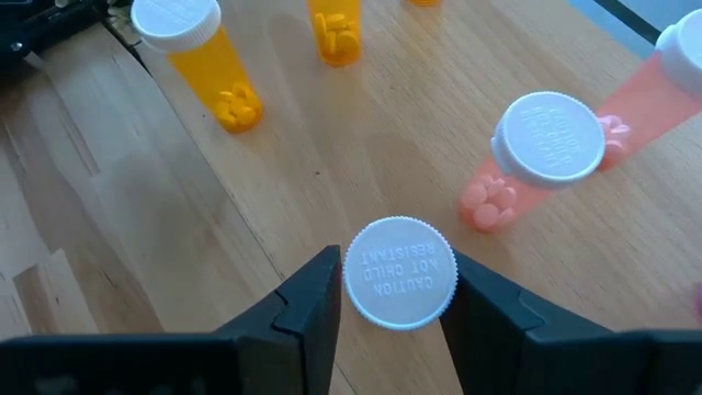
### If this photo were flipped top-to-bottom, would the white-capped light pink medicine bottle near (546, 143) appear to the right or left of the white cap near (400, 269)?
right

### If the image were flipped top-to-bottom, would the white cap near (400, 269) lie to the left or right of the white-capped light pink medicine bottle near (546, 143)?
left

